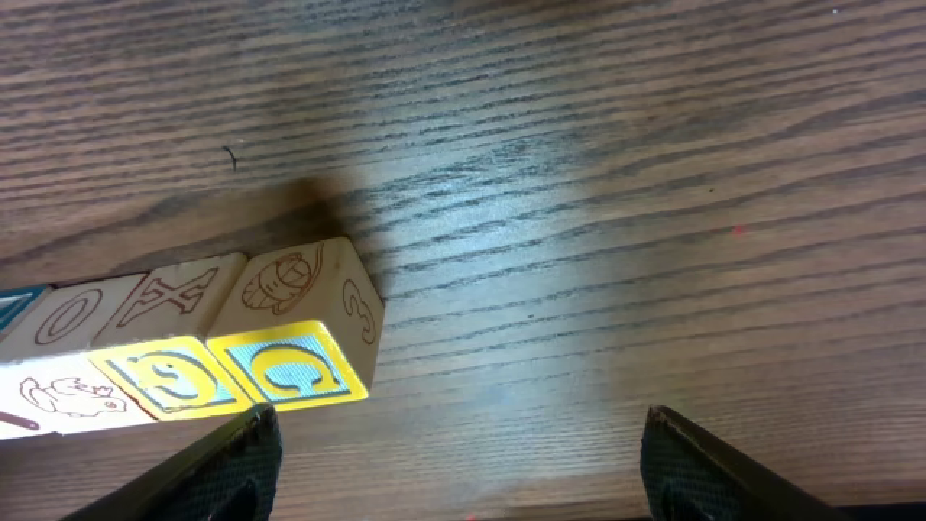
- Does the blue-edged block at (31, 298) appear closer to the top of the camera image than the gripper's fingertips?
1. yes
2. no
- 1.
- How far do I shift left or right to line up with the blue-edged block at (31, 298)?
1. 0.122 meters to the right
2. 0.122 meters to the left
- 2.
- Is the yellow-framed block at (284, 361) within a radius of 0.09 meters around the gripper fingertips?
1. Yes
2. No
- 1.
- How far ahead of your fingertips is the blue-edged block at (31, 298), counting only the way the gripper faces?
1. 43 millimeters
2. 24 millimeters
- 1.
